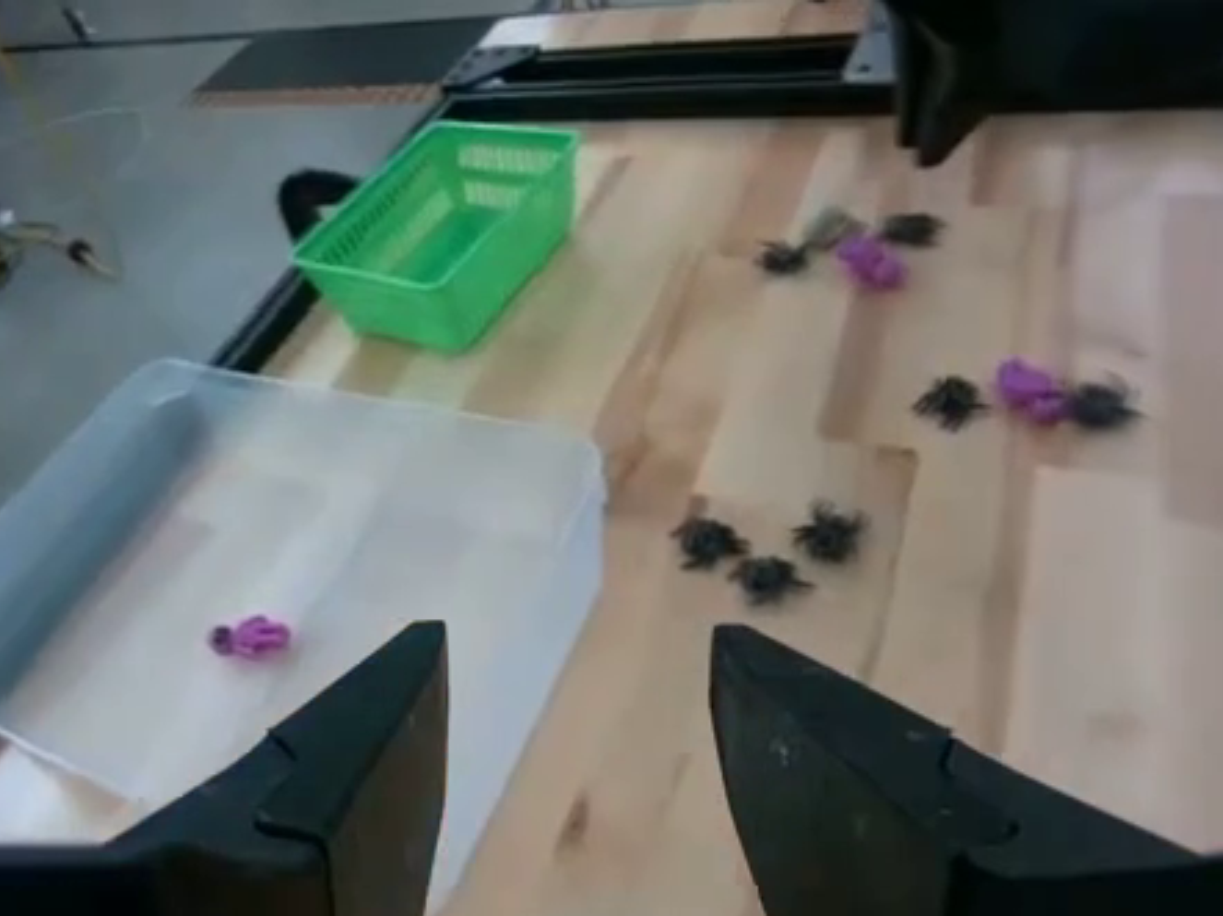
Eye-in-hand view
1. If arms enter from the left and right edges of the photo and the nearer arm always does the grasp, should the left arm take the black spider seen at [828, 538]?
no
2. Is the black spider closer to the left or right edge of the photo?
right
